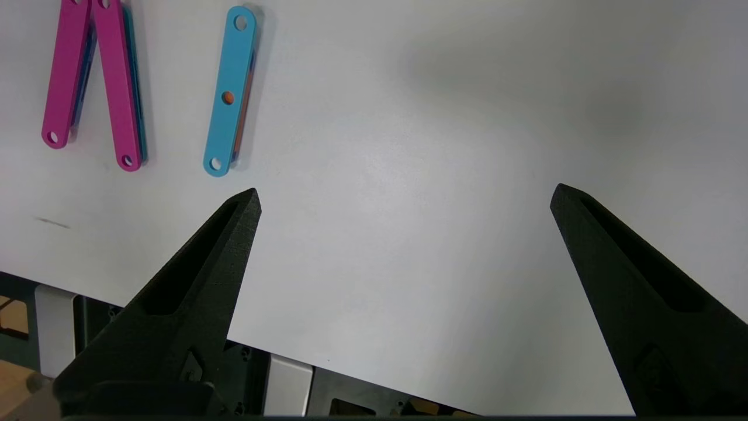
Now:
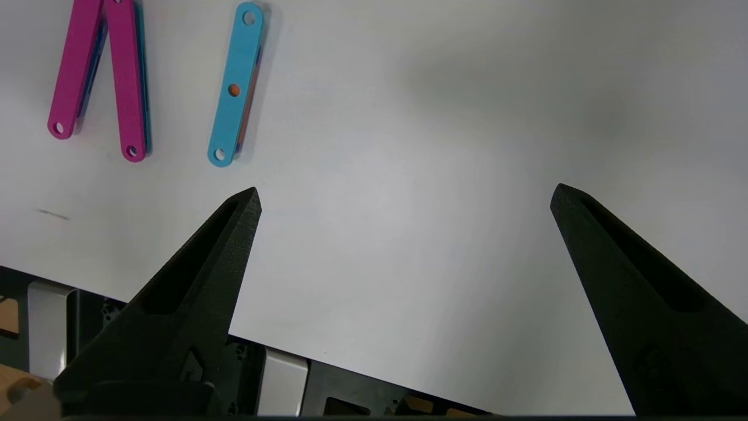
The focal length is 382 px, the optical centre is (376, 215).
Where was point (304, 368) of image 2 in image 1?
[308, 370]
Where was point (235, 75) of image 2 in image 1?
[228, 82]
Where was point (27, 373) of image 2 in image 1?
[37, 373]
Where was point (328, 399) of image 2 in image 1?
[334, 400]
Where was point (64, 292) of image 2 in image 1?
[70, 296]
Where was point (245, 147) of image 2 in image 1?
[242, 155]
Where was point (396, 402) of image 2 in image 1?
[401, 404]
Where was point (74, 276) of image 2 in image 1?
[75, 281]
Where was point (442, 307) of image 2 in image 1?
[446, 316]
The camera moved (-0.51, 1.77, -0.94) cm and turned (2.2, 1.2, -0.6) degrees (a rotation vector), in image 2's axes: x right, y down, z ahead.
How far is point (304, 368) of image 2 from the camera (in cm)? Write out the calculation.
In image 1: (308, 370)
Lens distortion: small
Corrected for the turn = (308, 370) rotated by (-2.2, -1.2, 0.6) degrees = (297, 387)
Disparity in y = 387 - 368 = 19 px
Pixels from centre = 387 - 215 = 172 px
Depth = (focal length × move down - pixels from centre × move ahead) / disparity = (382 × 1.77 - 172 × (-0.94)) / 19 = (676.14 - (-161.68)) / 19 = 837.82 / 19 = 44.1 cm
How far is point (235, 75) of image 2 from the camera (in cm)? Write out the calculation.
In image 1: (228, 82)
Lens distortion: small
Corrected for the turn = (228, 82) rotated by (-2.2, -1.2, 0.6) degrees = (222, 96)
Disparity in y = 96 - 75 = 21 px
Pixels from centre = 96 - 215 = -119 px
Depth = (focal length × move down - pixels from centre × move ahead) / disparity = (382 × 1.77 - (-119) × (-0.94)) / 21 = (676.14 - 111.86) / 21 = 564.28 / 21 = 26.9 cm
